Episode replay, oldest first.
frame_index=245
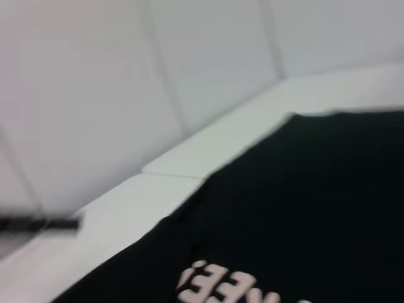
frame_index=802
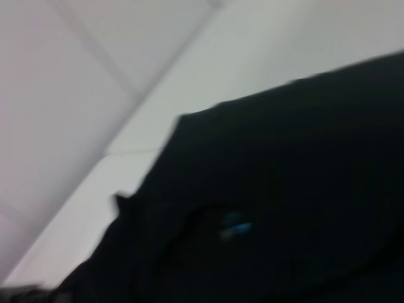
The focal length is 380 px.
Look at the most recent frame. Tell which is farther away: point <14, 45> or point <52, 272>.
Point <14, 45>

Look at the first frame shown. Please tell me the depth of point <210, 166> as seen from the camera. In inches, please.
29.9 inches

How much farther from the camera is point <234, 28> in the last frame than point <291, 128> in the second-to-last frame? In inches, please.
8.9 inches

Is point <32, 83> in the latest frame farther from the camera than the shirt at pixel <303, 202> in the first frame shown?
Yep

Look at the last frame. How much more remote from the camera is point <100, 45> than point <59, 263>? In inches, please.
10.0 inches

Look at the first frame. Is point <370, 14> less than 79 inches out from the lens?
Yep

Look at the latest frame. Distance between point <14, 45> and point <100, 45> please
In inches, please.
7.6 inches

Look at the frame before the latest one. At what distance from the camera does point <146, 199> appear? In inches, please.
28.4 inches

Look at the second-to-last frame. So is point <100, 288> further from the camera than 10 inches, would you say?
Yep

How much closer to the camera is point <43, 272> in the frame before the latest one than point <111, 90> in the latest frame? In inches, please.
13.8 inches

